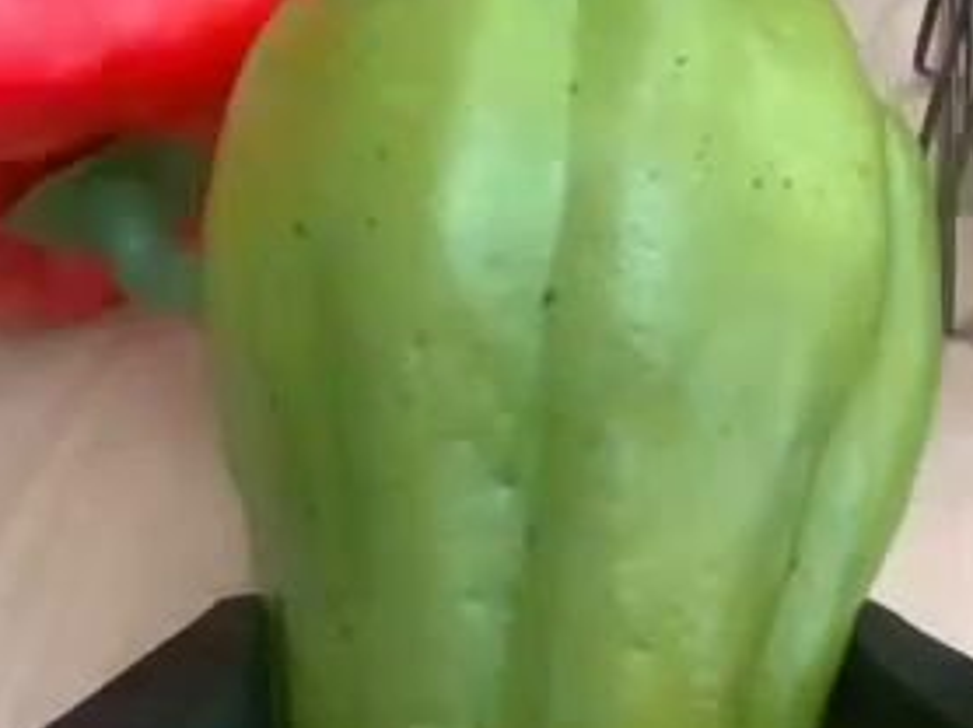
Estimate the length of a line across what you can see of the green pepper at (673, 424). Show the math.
Real span ≈ 6.3 cm
Opposite edges: (226, 454), (935, 407)
Apparent span = sqrt((935 - 226)^2 + (454 - 407)^2) = 711 px
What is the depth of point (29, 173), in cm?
13.5
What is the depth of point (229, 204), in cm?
9.6
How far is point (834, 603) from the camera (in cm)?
9.5
